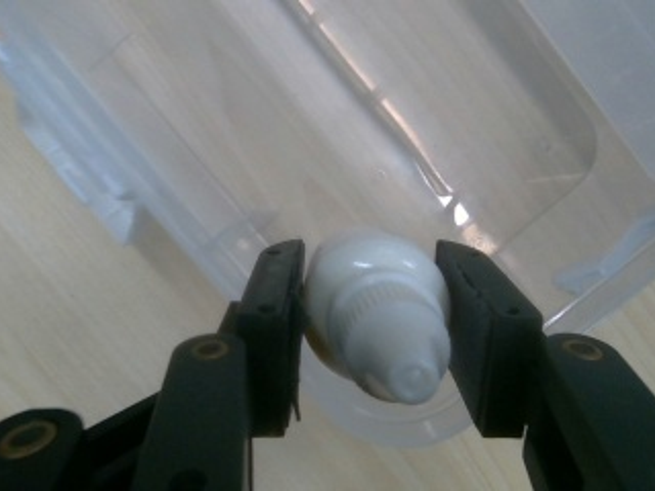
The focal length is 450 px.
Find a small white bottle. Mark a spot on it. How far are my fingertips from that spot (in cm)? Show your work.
Where the fingertips would meet: at (361, 279), depth ~ 11.2 cm
Small white bottle: at (377, 291), depth ~ 7.9 cm
Forward = object depth - fingertip depth = 7.9 - 11.2 = -3.3 cm
Right of the fingertips ~ 0.0 cm
Down from the fingertips ~ 0.0 cm
Total distance = sqrt(forward**2 + right**2 + down**2) = sqrt((-3.3)**2 + 0.0**2 + 0.0**2) = 3.3 cm
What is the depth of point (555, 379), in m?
0.063
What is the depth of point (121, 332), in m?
0.247
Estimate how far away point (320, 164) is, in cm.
24.0
